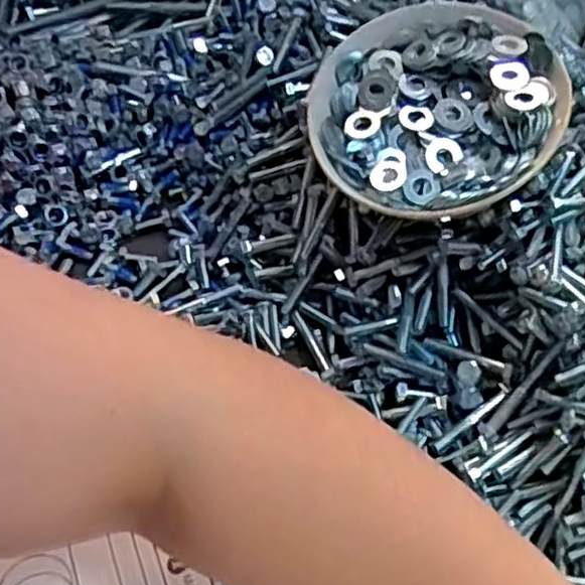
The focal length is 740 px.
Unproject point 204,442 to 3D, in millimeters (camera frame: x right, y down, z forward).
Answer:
(-26, 45, 224)

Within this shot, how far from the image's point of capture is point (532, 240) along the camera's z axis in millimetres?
377

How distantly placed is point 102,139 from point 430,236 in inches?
9.59

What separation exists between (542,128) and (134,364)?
10.36 inches

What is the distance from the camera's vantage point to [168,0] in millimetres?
641

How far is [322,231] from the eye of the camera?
0.447m

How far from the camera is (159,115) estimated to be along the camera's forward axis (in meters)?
0.533

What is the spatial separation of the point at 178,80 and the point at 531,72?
255 millimetres

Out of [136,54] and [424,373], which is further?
[136,54]

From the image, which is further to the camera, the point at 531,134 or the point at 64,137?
the point at 64,137

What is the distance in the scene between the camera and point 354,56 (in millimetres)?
421

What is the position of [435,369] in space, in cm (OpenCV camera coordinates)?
(7.9, 4.2, 40.7)

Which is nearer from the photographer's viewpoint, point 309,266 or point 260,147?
point 309,266

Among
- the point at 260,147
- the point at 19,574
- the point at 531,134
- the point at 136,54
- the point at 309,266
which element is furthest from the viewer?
the point at 136,54

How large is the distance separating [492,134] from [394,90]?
0.201 ft

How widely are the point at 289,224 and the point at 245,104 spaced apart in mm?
100

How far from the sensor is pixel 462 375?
1.310 ft

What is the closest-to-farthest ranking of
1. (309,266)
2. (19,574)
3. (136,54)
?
(19,574)
(309,266)
(136,54)

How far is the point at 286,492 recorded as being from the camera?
0.234m

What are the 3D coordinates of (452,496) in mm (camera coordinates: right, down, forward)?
(59, 75, 269)

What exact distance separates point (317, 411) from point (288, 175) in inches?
10.03

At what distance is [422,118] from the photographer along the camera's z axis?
40.7cm

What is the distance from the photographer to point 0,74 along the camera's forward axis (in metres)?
0.529
